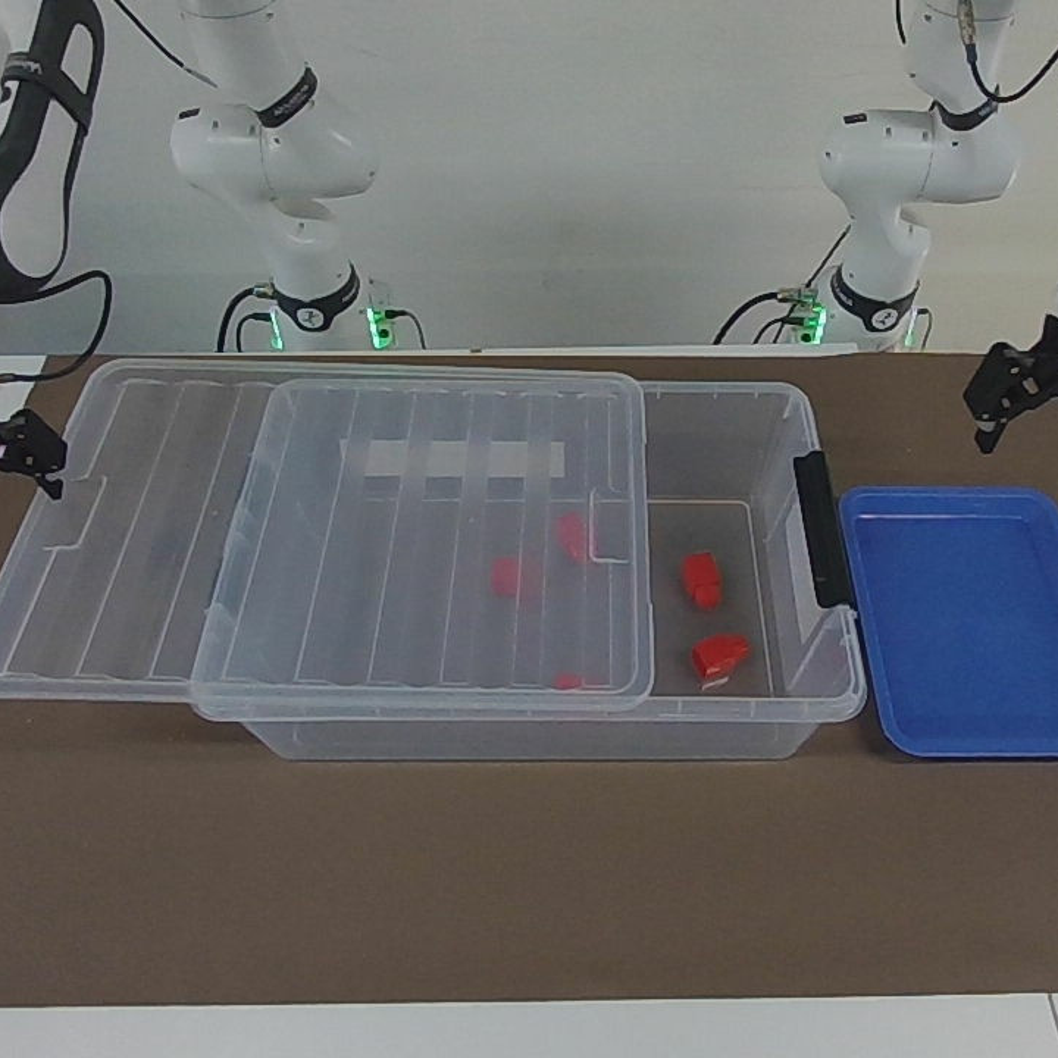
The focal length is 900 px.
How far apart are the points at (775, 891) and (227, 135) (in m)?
1.039
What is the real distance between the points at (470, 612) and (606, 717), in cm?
15.5
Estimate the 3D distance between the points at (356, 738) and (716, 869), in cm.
38.0
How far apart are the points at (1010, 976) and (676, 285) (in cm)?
148.6
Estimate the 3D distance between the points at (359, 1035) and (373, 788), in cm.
21.5
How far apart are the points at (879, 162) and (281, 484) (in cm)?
80.4
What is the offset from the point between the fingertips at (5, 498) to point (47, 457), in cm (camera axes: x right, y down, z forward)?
7.3, -3.5, -5.3
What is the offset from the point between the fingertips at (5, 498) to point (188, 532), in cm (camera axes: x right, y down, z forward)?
17.8, 3.2, -0.8
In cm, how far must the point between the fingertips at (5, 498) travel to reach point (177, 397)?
18.3
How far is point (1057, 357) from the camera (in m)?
0.672
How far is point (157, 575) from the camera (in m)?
0.816
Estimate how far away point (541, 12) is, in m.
1.476
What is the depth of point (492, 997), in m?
0.783
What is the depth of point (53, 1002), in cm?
77.5
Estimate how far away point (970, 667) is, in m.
0.971
